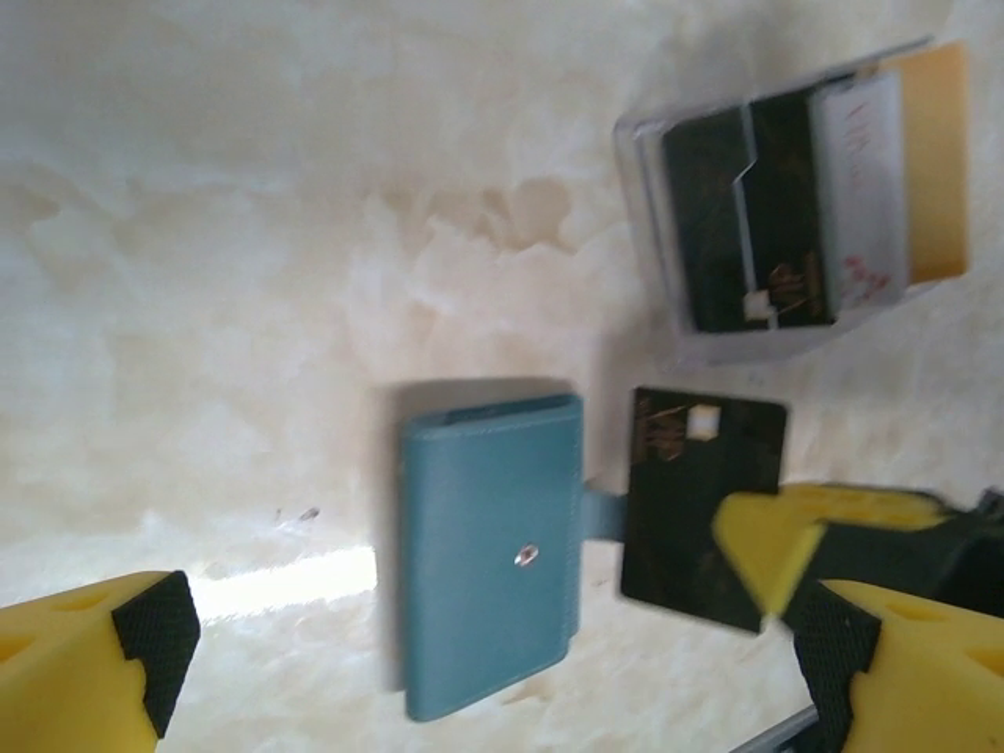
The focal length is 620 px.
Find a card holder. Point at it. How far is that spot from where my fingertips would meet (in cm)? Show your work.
Where the fingertips would meet: at (497, 607), depth ≈ 9.4 cm
Card holder: at (493, 471), depth ≈ 20.8 cm
Ahead = object depth − fingertip depth = 20.8 − 9.4 = 11.4 cm
Right of the fingertips ≈ 0.0 cm
Down from the fingertips ≈ -0.4 cm
Distance = √(ahead² + right² + down²) = √(11.4² + 0.0² + (-0.4)²) = 11.4 cm
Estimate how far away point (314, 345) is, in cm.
18.7
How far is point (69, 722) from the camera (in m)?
0.068
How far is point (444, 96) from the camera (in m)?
0.199
